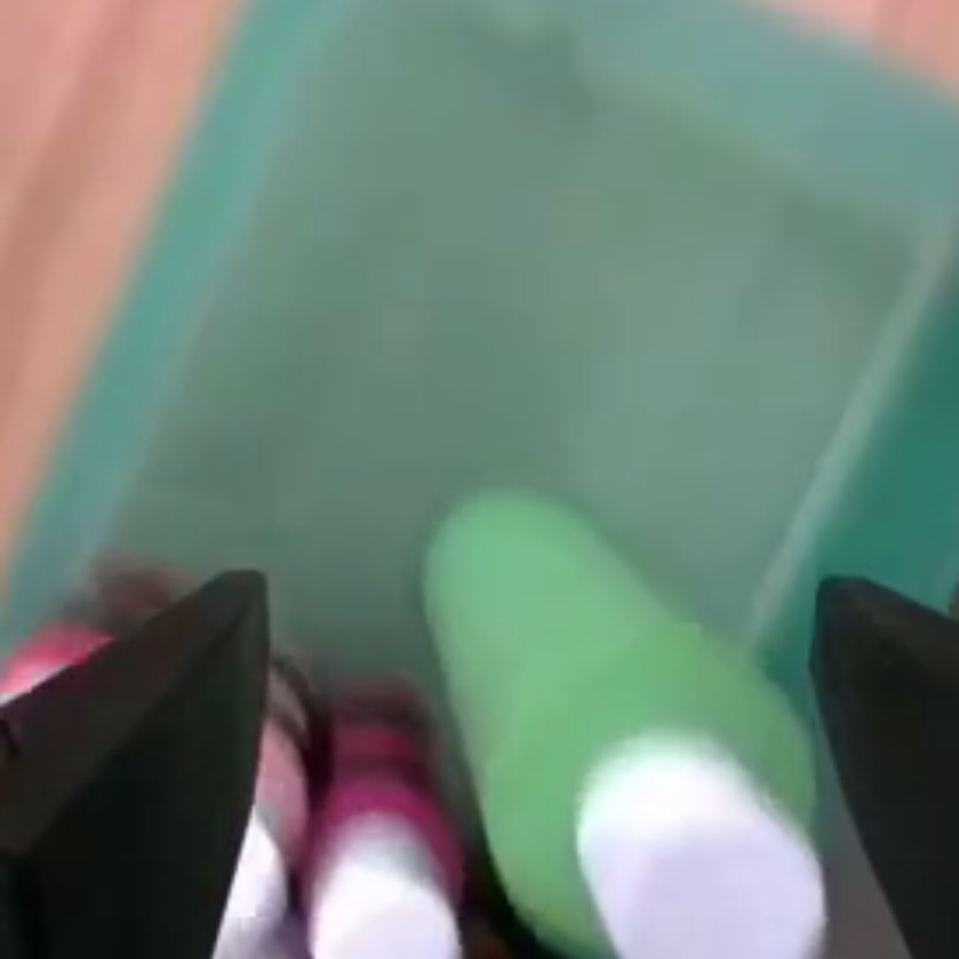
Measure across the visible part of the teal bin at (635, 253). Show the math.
True size ~ 20.5 cm
Edge pixels: (145, 255), (945, 601)
Apparent size = sqrt((945 - 145)**2 + (601 - 255)**2) = 872 px
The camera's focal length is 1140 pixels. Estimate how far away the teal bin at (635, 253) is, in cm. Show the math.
Depth = focal length * true size / apparent size = 1140 * 20.5 / 872 = 26.8 cm
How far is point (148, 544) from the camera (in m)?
0.29
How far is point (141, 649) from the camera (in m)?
0.09
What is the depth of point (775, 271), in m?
0.30
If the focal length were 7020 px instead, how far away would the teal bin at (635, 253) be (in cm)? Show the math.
Depth = focal length * true size / apparent size = 7020 * 20.5 / 872 = 165.0 cm
